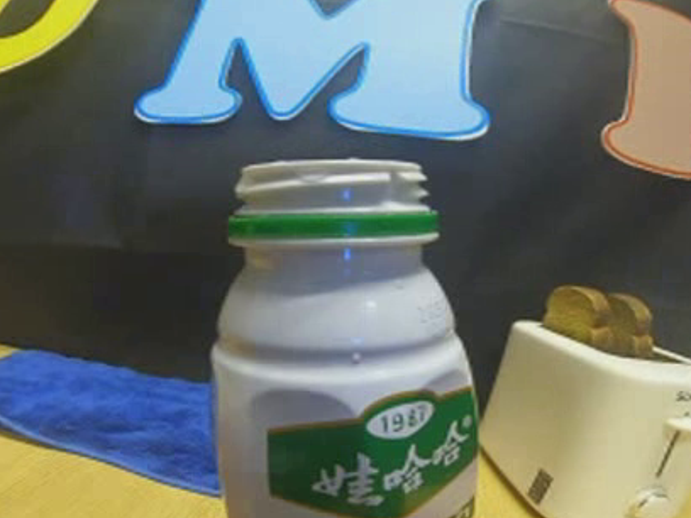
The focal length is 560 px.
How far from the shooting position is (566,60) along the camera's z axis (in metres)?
0.522

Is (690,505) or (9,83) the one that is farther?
(9,83)

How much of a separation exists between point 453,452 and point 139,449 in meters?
0.326

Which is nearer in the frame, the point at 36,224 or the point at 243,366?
the point at 243,366

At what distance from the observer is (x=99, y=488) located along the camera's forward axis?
11.82 inches

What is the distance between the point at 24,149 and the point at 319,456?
2.189 ft

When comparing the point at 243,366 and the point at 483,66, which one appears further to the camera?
the point at 483,66

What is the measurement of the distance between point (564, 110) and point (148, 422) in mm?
511

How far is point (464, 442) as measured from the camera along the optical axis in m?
0.106

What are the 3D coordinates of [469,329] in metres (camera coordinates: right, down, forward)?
(0.127, 0.076, 0.551)

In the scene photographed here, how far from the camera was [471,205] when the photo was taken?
1.779ft

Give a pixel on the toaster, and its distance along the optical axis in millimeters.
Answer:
(607, 427), 302 millimeters

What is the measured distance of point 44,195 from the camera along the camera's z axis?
59.9 cm

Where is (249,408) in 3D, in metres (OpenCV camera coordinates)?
(-0.017, 0.030, 0.097)

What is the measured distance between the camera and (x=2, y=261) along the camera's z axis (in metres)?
0.613

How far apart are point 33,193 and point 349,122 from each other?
38.3cm

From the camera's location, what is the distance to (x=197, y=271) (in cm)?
58.1

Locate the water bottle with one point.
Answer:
(344,444)

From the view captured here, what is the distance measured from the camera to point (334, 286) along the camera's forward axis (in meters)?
0.098
